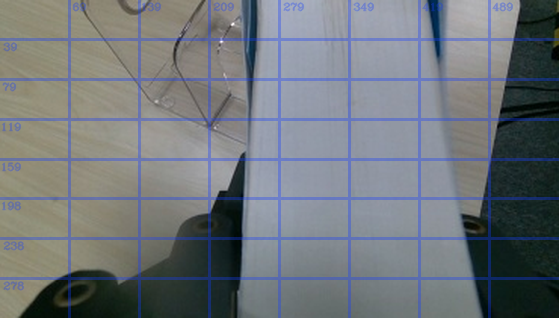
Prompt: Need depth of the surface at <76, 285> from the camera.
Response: It's about 66 millimeters away.

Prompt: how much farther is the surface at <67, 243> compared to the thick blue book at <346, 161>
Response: Estimated 253 millimeters.

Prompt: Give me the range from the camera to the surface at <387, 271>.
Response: It's about 62 millimeters away.

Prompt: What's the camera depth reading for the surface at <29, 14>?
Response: Estimated at 448 millimeters.

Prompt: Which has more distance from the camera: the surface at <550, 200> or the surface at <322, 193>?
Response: The surface at <550, 200> is deeper.

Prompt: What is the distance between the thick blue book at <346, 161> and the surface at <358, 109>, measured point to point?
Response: Best guess: 13 millimeters.

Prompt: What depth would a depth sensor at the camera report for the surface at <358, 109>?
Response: That's 77 millimeters.

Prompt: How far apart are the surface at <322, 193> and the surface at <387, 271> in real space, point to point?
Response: ~20 millimeters

